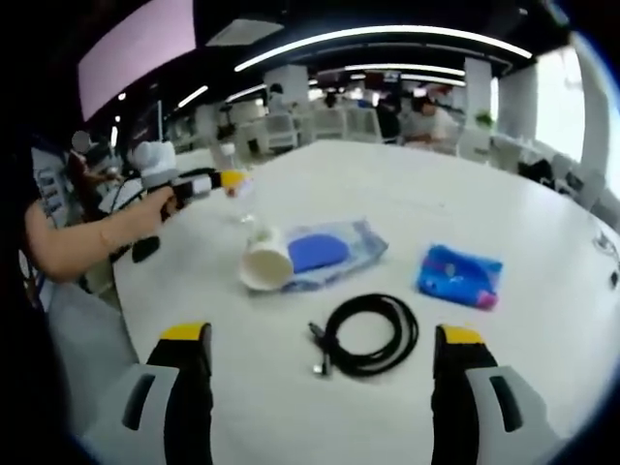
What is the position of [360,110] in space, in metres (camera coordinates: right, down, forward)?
(0.471, -1.427, 1.997)

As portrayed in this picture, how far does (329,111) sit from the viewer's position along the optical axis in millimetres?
2507

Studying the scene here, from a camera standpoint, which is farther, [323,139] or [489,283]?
[323,139]

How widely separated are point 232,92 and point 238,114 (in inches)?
30.26

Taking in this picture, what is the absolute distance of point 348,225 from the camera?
1.220 ft

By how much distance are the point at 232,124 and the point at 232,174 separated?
5.928m

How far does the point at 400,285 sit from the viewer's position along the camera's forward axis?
268 mm

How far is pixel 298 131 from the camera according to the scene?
9.182 feet

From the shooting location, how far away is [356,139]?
2342 mm

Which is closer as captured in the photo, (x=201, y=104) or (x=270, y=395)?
(x=270, y=395)

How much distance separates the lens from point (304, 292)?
0.279m

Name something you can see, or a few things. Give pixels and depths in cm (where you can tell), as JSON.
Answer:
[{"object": "blue disc", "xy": [327, 254], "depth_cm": 32.1}, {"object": "tipped white paper cup", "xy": [263, 265], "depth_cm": 25.7}, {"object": "blue crinkled pouch", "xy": [459, 275], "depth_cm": 24.3}, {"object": "coiled black cable", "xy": [366, 333]}]

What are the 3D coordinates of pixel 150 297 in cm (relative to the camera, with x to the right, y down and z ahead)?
(-32.0, 11.7, 27.8)

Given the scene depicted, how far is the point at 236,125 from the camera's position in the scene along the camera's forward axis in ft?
15.973

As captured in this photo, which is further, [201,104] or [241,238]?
[201,104]

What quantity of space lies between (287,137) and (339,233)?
2.792m

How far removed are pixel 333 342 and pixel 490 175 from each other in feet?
2.744

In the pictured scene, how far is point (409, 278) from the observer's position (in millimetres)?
275
